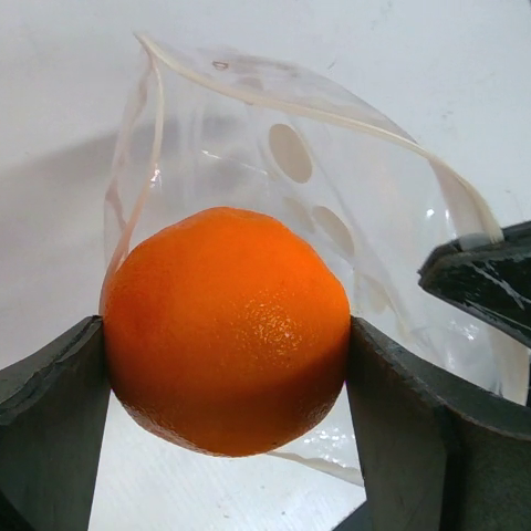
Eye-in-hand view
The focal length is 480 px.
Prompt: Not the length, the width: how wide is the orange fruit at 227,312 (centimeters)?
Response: 6.6 centimeters.

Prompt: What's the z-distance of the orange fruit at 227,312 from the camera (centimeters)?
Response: 11.8 centimeters.

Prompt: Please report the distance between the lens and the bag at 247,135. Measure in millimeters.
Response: 393 millimeters.

